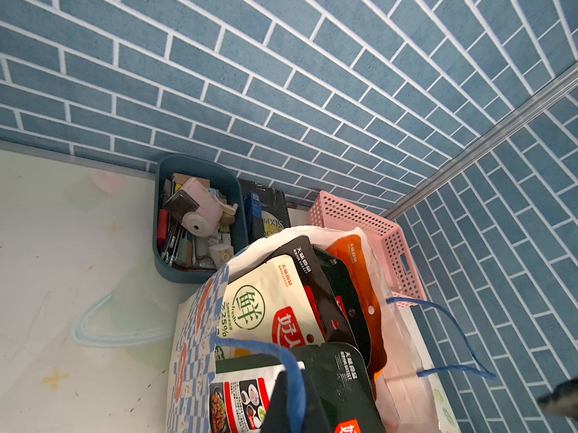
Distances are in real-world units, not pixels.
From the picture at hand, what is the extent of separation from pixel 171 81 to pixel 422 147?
2.012 feet

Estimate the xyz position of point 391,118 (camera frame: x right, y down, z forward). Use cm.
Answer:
(23.5, -20.9, 58.3)

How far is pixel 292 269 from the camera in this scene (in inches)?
10.01

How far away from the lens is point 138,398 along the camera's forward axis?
0.333m

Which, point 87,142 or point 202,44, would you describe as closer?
point 202,44

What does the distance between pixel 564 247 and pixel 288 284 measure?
2.277 ft

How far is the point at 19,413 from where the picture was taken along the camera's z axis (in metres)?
0.278

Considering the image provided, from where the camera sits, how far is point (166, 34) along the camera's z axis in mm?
371

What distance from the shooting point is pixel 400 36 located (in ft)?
1.451

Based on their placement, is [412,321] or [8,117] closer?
[8,117]

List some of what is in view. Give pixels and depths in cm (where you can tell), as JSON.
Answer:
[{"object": "condiment packets", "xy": [293, 302]}, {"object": "pink basket", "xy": [370, 224], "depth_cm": 86.3}, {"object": "cream-white packet", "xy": [265, 302], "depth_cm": 25.5}, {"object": "orange packet", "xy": [354, 259], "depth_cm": 27.8}, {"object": "dark teal bin", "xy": [160, 224], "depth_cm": 44.5}]

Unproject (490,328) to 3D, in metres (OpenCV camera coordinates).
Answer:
(0.536, 0.281, 0.639)

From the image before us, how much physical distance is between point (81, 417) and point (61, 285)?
167mm

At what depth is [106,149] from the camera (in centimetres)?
49.2

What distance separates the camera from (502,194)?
2.164 feet

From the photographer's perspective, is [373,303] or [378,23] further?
[378,23]

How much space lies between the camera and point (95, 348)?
341mm

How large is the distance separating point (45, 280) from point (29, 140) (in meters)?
0.251
